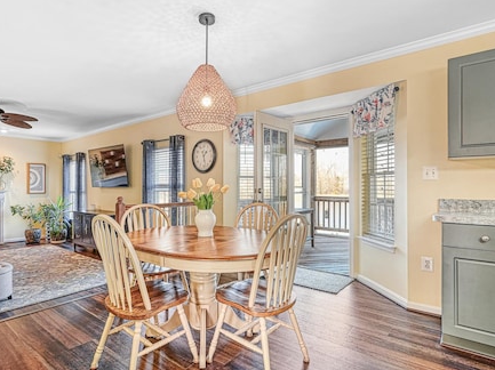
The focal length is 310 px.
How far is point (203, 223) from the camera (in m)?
2.402
